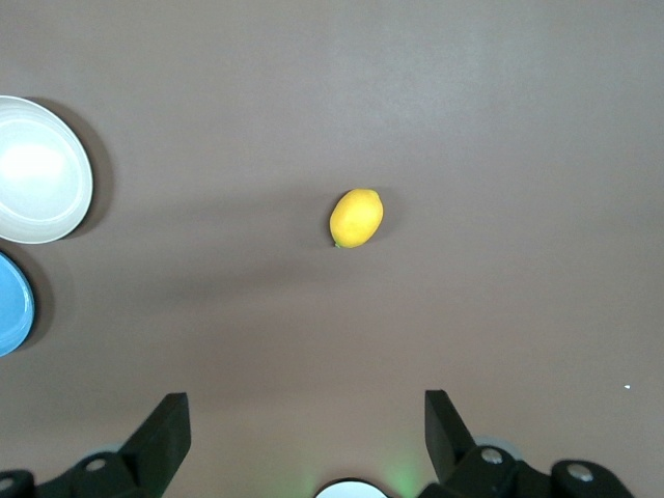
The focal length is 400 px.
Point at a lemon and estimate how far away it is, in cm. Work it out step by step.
Position in the image: (356, 218)
Opposite edges: (356, 189), (356, 246)
Span in pixels = 246 − 189 = 57 px
True span ≈ 7.6 cm
Distance = focal length × true span ÷ span in pixels = 400 × 7.6 ÷ 57 = 53.3 cm
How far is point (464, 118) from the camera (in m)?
0.538
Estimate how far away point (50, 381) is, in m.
0.659
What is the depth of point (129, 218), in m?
0.582
